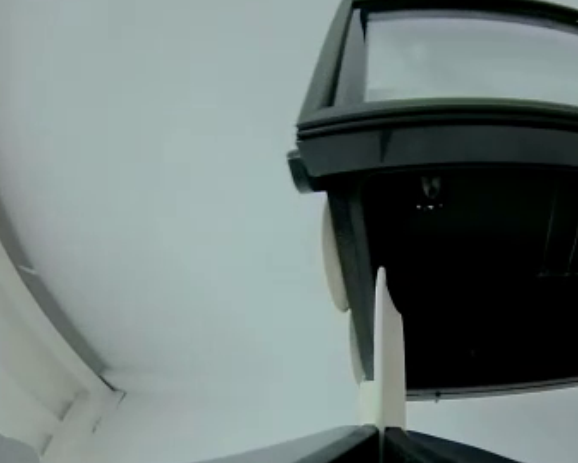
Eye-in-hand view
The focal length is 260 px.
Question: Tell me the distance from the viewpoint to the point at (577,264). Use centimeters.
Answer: It's roughly 34.0 centimeters from the lens.

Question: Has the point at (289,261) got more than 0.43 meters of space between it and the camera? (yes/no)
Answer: yes

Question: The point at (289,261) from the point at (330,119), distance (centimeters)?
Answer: Roughly 51.2 centimeters in a straight line.

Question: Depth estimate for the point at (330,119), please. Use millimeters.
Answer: The depth is 188 millimeters.

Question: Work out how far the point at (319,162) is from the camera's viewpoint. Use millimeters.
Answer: Somewhere near 202 millimeters.

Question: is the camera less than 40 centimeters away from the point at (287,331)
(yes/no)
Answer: no

